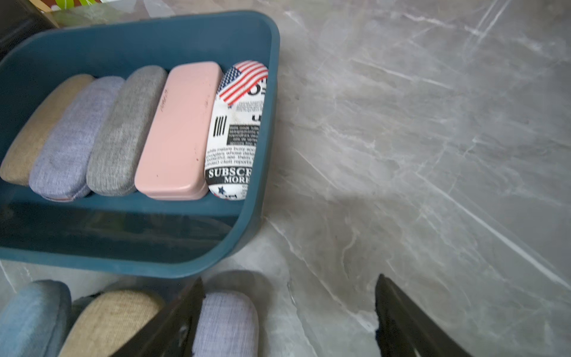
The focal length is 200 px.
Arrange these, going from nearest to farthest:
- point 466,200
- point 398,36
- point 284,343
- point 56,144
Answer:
point 284,343 < point 466,200 < point 56,144 < point 398,36

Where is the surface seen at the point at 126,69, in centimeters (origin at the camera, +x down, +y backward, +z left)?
(-14.4, -28.4, 22.4)

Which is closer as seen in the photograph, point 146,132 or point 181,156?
point 181,156

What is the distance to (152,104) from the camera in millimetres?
232

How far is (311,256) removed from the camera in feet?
0.61

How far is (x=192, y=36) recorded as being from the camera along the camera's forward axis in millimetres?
239

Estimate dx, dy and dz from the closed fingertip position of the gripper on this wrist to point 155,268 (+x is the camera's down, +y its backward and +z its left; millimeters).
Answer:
(3, -32, 82)

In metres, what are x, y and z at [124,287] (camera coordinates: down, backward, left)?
(0.101, -0.198, 0.158)

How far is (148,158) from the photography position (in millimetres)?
206

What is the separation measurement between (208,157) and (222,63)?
13.3cm

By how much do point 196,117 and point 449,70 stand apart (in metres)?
0.30

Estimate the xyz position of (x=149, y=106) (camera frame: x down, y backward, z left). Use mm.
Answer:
(-76, -230, 154)

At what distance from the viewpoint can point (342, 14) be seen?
30.3cm

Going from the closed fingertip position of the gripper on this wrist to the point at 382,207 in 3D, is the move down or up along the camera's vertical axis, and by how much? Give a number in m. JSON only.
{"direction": "up", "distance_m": 0.025}

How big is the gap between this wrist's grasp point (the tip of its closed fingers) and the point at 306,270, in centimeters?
9.2

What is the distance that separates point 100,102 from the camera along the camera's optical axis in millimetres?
245

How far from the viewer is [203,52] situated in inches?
9.92

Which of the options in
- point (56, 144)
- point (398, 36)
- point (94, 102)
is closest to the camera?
point (56, 144)

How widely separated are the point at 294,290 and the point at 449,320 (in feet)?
0.40

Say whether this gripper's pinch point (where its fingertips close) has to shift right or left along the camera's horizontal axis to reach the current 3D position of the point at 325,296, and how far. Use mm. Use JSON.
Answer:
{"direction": "right", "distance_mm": 34}

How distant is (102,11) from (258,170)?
0.54 meters

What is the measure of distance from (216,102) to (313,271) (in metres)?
0.19

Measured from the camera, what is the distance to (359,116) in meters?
0.23

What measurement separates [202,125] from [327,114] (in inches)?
5.65

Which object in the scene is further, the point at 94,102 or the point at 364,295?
the point at 94,102

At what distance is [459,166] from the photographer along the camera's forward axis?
0.20m

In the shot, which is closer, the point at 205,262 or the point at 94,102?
the point at 205,262
